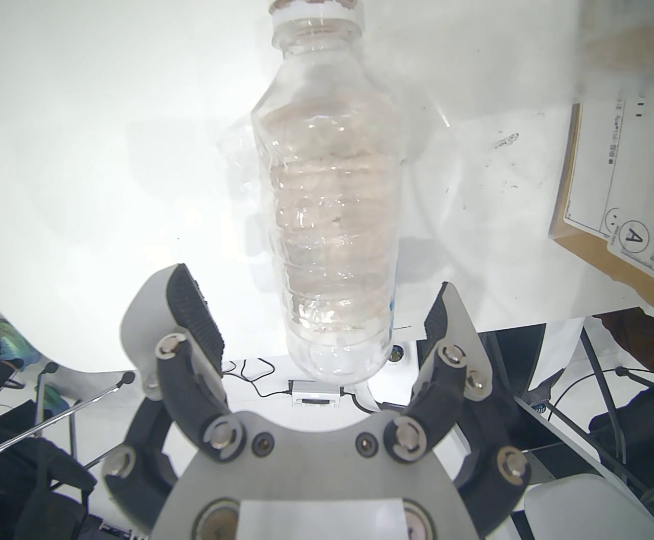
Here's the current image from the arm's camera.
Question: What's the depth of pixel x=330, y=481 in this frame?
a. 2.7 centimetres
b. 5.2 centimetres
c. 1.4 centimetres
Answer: b. 5.2 centimetres

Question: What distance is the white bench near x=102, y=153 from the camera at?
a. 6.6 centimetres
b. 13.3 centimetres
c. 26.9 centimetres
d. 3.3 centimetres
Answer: b. 13.3 centimetres

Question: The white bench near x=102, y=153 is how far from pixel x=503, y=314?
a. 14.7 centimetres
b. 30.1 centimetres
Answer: b. 30.1 centimetres

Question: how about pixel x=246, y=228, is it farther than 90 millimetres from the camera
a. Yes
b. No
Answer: a. Yes

